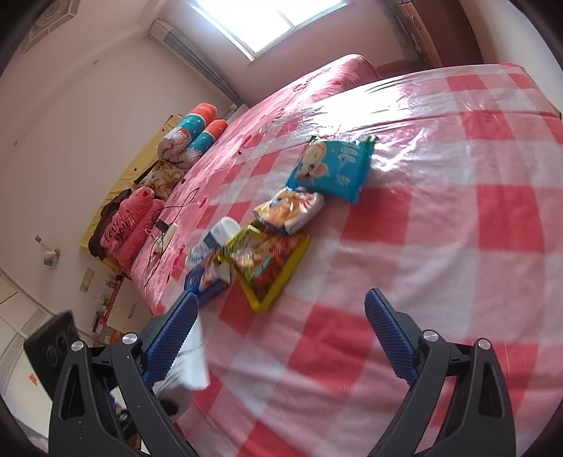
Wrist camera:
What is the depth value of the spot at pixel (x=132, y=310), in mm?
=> 1536
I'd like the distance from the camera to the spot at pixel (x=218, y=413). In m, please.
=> 0.150
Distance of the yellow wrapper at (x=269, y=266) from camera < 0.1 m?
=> no
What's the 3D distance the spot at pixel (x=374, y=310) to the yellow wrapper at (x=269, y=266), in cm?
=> 11.4
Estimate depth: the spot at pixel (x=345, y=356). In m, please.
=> 0.124
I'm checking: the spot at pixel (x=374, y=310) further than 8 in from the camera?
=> no
